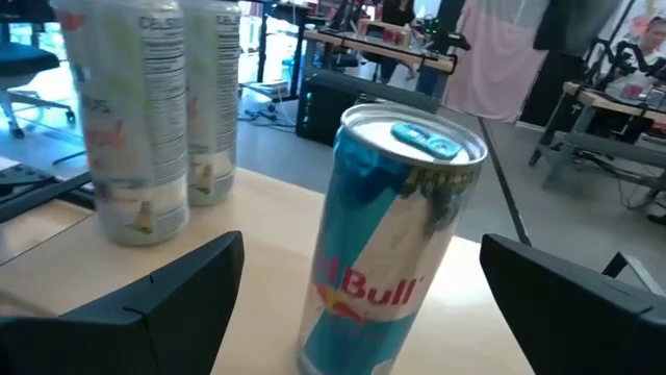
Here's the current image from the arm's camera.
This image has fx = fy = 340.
Q: Suppose a tracker confused the two and placed the white can at 132,90 at the blue-and-silver canned beverage at 410,156's location. In the image, is its error toward the left or right? Answer in JSON.
A: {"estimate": "right"}
Q: If this photo were printed on thin paper and viewed from the printed side, on which side would the white can at 132,90 be: right or left? Answer in JSON.
A: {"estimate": "left"}
Q: With equal real widths, which would appear narrower in the image: the blue-and-silver canned beverage at 410,156 or the white can at 132,90? Answer in JSON.
A: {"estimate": "the white can"}
